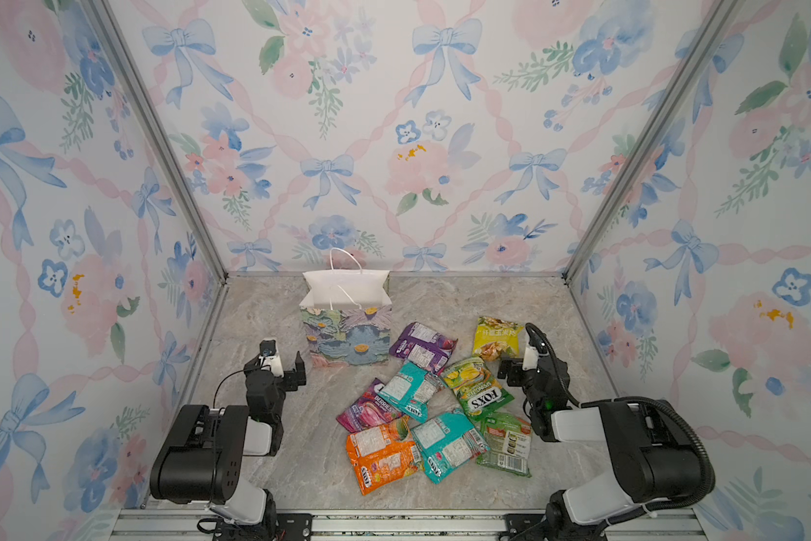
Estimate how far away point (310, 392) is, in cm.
96.2
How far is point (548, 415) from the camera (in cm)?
70.9
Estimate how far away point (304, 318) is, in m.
0.831
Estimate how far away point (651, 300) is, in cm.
90.3
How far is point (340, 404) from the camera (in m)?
0.940
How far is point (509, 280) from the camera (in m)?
1.222
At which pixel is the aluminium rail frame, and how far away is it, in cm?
(671, 536), 77.4 cm
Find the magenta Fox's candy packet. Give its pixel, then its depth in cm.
(370, 409), 89.6 cm
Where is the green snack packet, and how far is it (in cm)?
(502, 453), 84.9 cm
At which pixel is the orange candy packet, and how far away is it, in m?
(379, 456), 0.825 m
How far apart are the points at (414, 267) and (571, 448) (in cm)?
70.3
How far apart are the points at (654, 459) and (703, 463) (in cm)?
5.0
